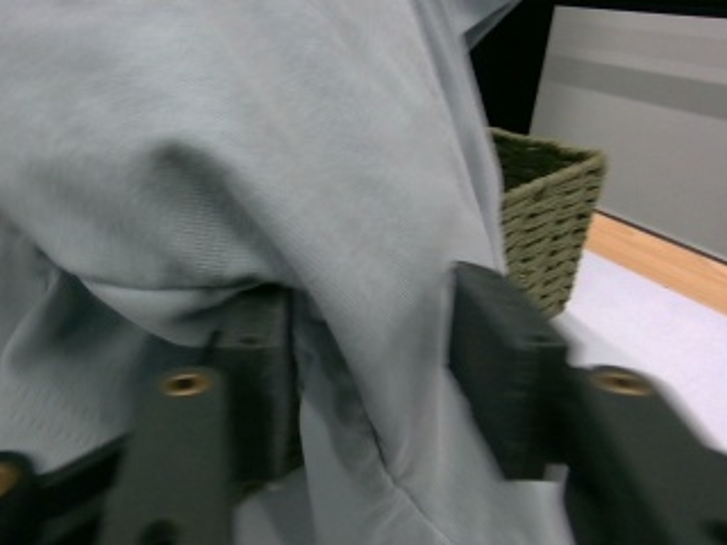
Operator: Need the closer of the cloth at (194, 171) and point (705, 37) to the camera.
Robot: The cloth at (194, 171).
Operator: Please give distance of the cloth at (194, 171) from point (266, 332).
Robot: 2.9 cm.
Operator: How far into the scene is point (403, 357), counting from the camera?
Robot: 10.2 cm.
Operator: Point (548, 44) is less than 70 cm from camera, true? (yes/no)
Robot: No.
